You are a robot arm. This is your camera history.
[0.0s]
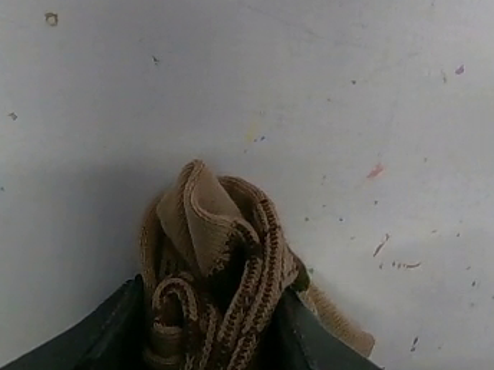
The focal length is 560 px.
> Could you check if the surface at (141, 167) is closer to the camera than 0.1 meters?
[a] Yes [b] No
b
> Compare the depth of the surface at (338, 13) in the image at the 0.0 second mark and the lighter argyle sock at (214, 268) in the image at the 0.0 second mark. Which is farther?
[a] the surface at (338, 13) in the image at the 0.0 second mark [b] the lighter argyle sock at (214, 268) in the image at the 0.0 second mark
a
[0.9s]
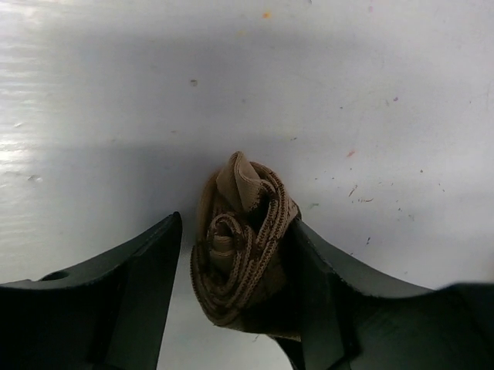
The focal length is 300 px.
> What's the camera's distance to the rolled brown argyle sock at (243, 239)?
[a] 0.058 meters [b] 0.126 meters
b
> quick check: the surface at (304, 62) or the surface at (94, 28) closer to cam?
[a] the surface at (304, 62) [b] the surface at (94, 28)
b
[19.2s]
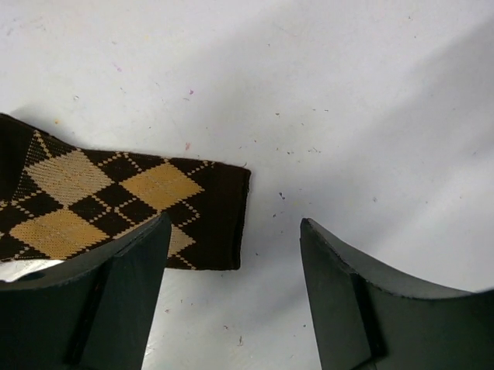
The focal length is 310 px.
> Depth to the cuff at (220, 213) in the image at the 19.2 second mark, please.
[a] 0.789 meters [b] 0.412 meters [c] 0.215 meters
c
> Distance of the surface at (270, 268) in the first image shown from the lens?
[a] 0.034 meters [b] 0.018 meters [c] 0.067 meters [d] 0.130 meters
d
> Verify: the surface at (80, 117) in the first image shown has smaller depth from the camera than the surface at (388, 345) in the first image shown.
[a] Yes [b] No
a
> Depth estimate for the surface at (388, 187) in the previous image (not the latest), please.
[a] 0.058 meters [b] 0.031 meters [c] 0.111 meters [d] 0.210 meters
d
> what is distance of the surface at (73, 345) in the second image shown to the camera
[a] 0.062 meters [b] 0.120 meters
a
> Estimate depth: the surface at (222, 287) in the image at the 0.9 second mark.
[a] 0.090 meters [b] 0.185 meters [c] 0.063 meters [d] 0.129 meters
d
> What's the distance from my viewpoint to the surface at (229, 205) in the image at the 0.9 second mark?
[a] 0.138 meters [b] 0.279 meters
a
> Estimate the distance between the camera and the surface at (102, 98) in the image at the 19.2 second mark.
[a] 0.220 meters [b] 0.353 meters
a
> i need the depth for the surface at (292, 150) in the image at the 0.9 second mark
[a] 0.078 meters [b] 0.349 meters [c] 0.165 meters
c
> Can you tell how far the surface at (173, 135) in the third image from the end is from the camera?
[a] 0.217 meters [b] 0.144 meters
b
